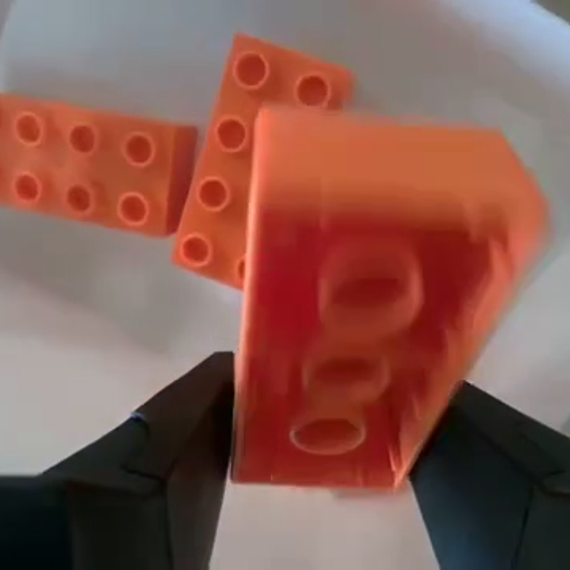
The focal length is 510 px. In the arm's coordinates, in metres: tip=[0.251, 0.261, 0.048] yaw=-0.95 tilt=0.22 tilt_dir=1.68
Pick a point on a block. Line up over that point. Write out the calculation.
Block: pixel (65, 160)
Where the gripper would land: (321, 379)
Offset right in the picture ≈ -0.073 m
Offset up in the picture ≈ 0.045 m
Picture right, in the arm's axes = (cos(yaw), sin(yaw)) = (cos(-0.95), sin(-0.95)) = (0.582, -0.813)
Picture up, in the arm's axes = (-sin(yaw), cos(yaw)) = (0.813, 0.582)
Move = offset right × picture right + offset up × picture up = -0.073 × (0.582, -0.813) + 0.045 × (0.813, 0.582) = (-0.006, 0.086) m
Target = tip + move = (0.251, 0.261) + (-0.006, 0.086) = (0.245, 0.347) m
Length of the move = √((-0.006)² + 0.086²) = 0.086 m
Already lined up (within 0.02 m)? 0.086 ≥ 0.02, so no
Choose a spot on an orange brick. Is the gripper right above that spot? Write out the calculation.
Orange brick: pixel (276, 76)
Where the gripper would land: (321, 379)
Offset right in the picture ≈ -0.015 m
Offset up in the picture ≈ 0.065 m
Picture right, in the arm's axes = (cos(yaw), sin(yaw)) = (cos(-0.95), sin(-0.95)) = (0.582, -0.813)
Picture up, in the arm's axes = (-sin(yaw), cos(yaw)) = (0.813, 0.582)
Move = offset right × picture right + offset up × picture up = -0.015 × (0.582, -0.813) + 0.065 × (0.813, 0.582) = (0.044, 0.050) m
Target = tip + move = (0.251, 0.261) + (0.044, 0.050) = (0.295, 0.311) m
Length of the move = √(0.044² + 0.050²) = 0.067 m
Lined up (within 0.02 m)? 0.067 ≥ 0.02, so no
